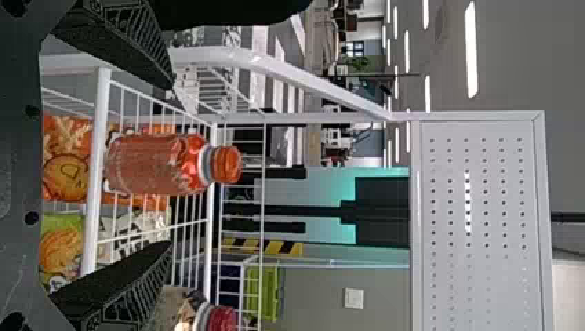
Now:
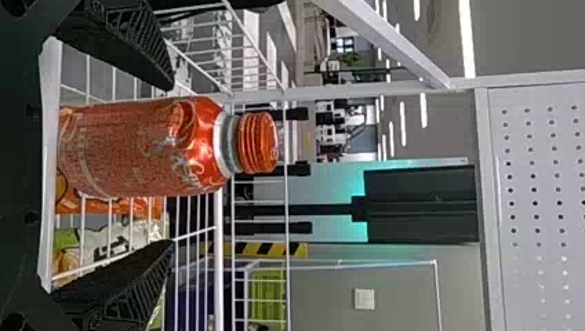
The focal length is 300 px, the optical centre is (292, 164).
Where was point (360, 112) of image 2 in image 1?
hidden
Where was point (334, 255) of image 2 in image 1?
[326, 255]
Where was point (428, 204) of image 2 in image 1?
hidden
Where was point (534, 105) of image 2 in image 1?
[455, 136]
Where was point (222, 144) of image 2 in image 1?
[203, 165]
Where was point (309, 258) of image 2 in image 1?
[303, 257]
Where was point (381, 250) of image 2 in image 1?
[369, 252]
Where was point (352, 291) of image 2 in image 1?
[342, 290]
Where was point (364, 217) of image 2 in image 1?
[352, 220]
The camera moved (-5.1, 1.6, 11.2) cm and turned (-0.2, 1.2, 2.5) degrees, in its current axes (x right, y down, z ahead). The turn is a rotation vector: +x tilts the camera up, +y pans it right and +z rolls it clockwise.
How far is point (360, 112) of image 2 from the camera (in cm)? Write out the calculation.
In image 1: hidden, so can't triangulate
Depth: about 824.8 cm
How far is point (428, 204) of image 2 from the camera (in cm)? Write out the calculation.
In image 1: hidden, so can't triangulate
Depth: about 124.0 cm
